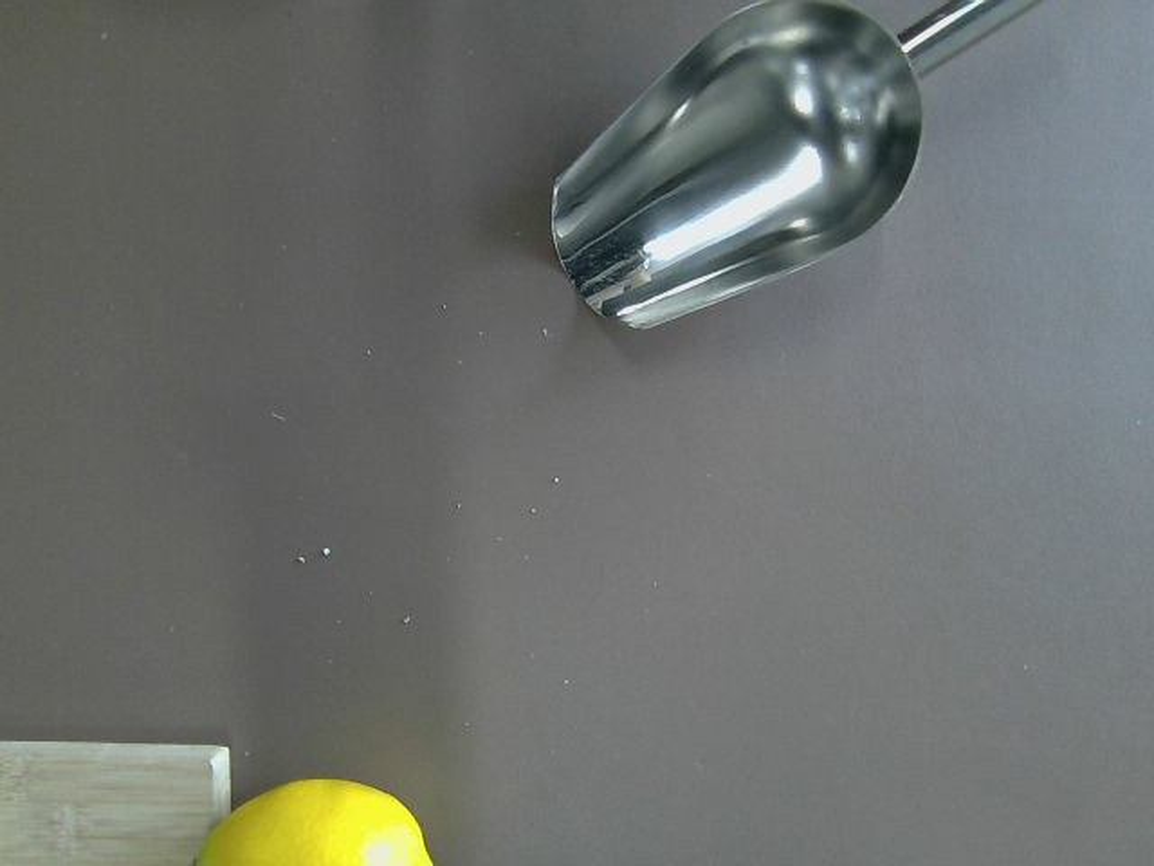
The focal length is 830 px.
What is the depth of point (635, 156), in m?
0.326
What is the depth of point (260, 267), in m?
0.352
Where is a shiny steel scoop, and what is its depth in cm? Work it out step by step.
Location: (738, 165)
Endpoints: (709, 35), (875, 223)
Span in pixels = sqrt((875 - 709)^2 + (223 - 35)^2) = 251 px
Physical span ≈ 9.6 cm
Depth = focal length * physical span / span in pixels = 830 * 9.6 / 251 = 31.7 cm
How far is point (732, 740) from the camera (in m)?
0.360
